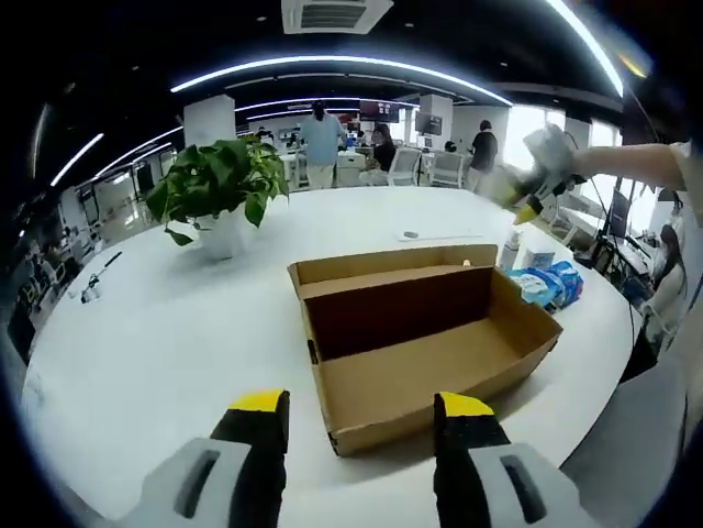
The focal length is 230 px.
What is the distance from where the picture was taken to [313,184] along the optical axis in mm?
2643

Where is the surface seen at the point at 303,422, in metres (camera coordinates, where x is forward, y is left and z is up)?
(0.220, 0.065, -0.152)

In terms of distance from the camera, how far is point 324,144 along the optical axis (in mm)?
2292

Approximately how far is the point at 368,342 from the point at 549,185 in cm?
39.9

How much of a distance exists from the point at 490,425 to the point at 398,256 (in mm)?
385

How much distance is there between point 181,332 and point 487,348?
0.500 meters

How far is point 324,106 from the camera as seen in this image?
6.740 ft

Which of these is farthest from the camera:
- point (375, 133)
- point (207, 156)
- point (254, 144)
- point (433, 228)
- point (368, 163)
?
point (368, 163)

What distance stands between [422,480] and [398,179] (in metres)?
2.676

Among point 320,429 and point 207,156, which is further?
point 207,156

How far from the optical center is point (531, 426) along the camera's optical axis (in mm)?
195

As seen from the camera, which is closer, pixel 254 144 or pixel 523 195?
pixel 523 195

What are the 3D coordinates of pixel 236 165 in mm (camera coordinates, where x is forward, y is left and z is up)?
(369, 253, 242)

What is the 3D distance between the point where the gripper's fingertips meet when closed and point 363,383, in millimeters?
153

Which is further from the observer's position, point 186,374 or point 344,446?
point 186,374

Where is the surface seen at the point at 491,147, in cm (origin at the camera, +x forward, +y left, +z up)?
(255.3, -188.4, 202.1)

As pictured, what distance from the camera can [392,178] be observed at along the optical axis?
7.754 feet

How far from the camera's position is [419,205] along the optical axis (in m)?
0.843

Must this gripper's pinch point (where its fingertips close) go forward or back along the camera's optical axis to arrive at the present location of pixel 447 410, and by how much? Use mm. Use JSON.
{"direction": "back", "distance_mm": 37}

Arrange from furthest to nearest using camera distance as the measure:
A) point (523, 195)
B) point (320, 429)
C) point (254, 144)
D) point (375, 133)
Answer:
point (375, 133) → point (254, 144) → point (523, 195) → point (320, 429)

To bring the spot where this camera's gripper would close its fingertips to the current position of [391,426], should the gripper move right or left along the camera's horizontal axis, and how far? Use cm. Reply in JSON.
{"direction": "right", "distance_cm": 2.6}

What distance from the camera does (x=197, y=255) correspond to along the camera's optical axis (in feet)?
1.707

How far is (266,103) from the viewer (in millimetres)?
4153

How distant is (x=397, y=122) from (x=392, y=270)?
10.510 feet

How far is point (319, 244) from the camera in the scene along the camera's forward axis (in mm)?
555

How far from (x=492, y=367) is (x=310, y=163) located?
2.810 metres

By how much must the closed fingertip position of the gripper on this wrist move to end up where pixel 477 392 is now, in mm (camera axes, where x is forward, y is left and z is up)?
(58, -110, -49)
